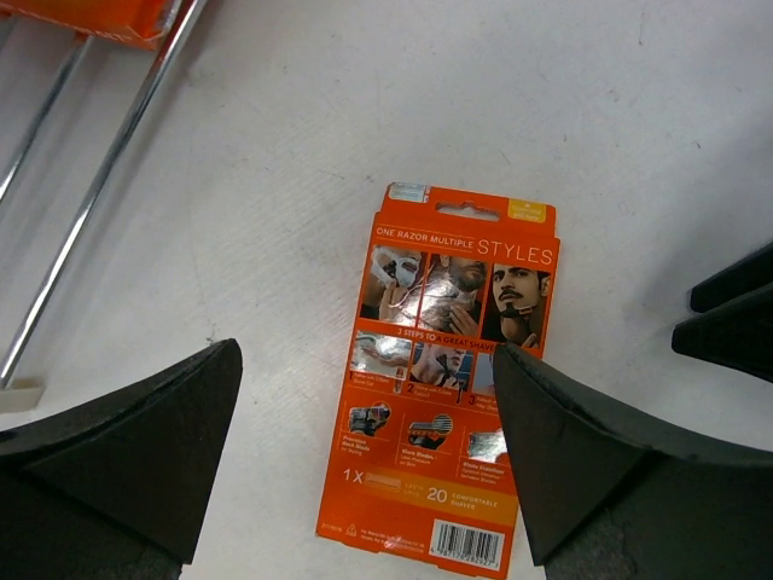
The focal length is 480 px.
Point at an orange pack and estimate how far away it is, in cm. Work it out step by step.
Position in the image: (419, 488)
Opposite edges: (410, 558), (471, 192)
Size in pixels = √((471 − 410)² + (558 − 192)²) = 371 px
Actual size ≈ 19.6 cm
Distance = focal length × actual size ÷ size in pixels = 480 × 19.6 ÷ 371 = 25.4 cm
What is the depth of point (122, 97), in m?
0.310
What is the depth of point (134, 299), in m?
0.296
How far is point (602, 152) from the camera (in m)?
0.268
